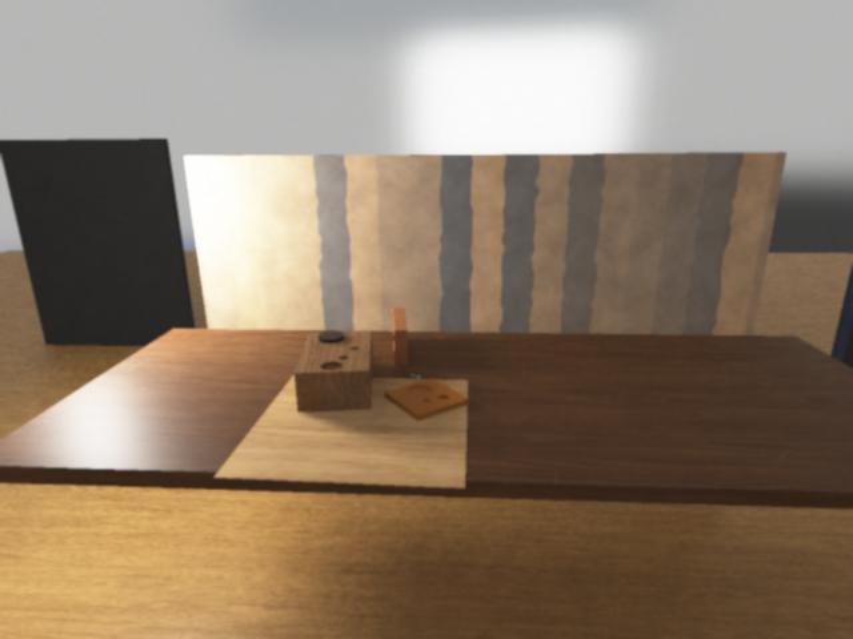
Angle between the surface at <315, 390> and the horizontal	90°
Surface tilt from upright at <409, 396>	84°
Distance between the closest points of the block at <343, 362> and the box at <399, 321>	44 millimeters
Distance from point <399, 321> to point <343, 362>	230 millimeters
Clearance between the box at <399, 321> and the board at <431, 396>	104 millimeters
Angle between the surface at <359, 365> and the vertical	88°
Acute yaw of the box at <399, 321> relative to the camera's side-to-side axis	86°
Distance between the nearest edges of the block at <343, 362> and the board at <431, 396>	24 millimeters
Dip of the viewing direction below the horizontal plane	18°
